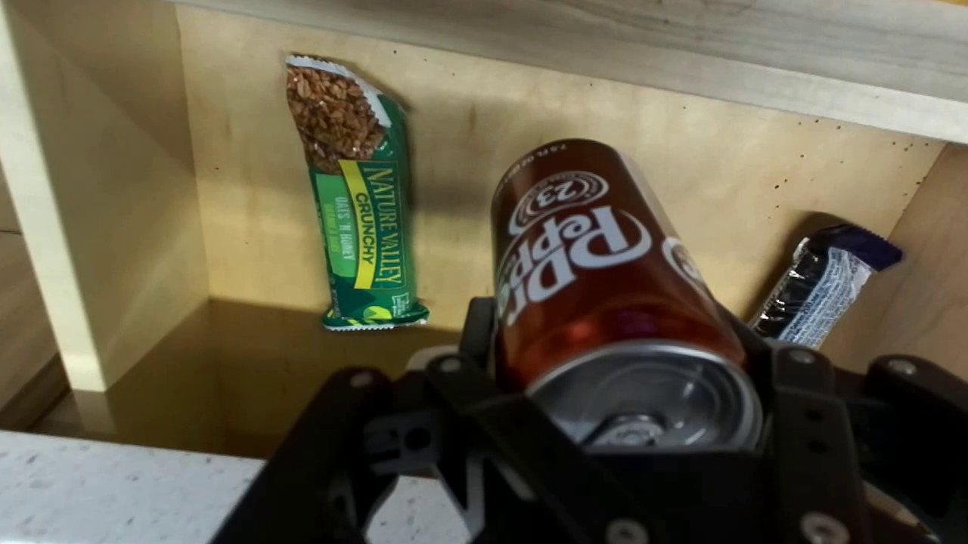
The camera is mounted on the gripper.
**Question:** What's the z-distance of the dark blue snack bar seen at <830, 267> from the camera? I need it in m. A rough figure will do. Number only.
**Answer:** 0.27

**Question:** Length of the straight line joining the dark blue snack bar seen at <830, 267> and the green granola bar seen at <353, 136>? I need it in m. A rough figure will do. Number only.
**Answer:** 0.23

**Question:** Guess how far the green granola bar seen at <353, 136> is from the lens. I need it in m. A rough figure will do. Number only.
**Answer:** 0.23

